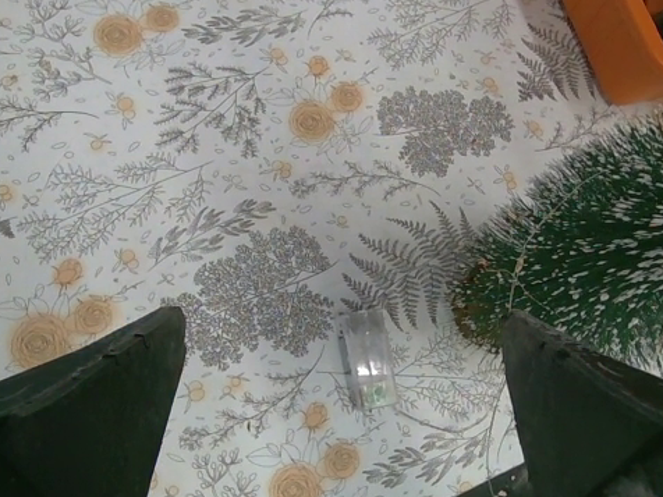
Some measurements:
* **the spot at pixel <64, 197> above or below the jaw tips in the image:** above
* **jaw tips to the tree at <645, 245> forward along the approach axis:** 3 cm
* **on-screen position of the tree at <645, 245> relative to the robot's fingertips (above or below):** above
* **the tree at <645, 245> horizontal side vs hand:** right
